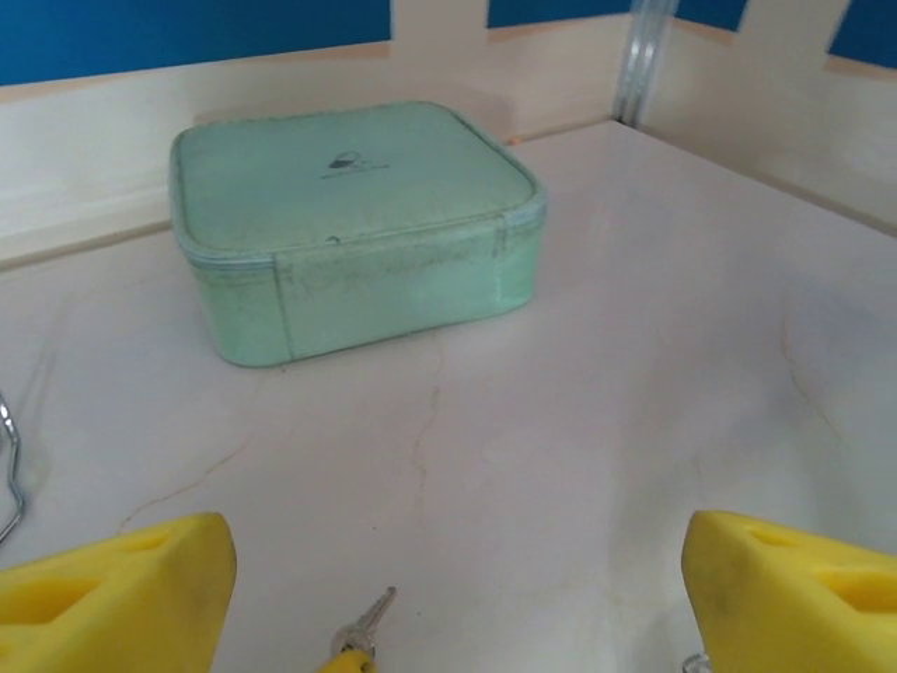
What distance along the pointing axis separates the jaws from the yellow-headed key located at 353,644? Give it in inches. Just the number.
Answer: 3.5
sideways and vertical correction to aim the gripper at the yellow-headed key located at 353,644? Give it in inches.
Answer: 1.8 left and 6.1 down
